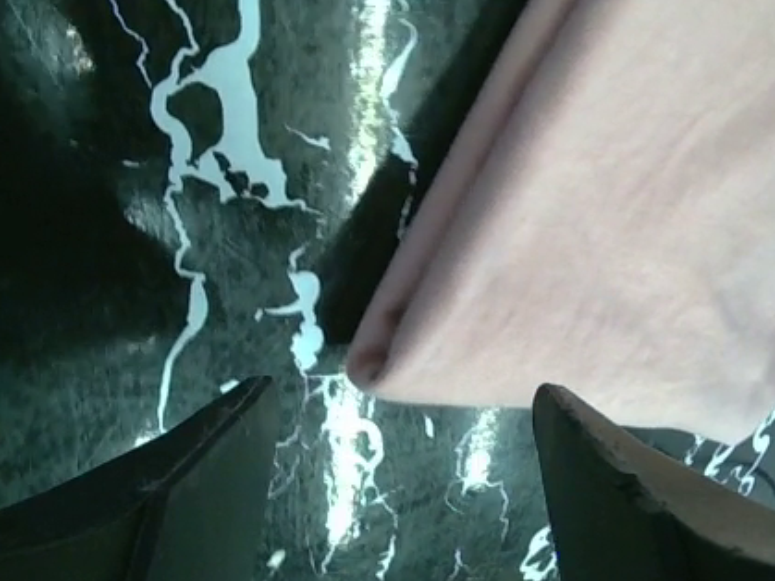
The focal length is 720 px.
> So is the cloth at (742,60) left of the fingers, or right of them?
right
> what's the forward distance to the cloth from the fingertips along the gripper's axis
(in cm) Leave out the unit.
9.2
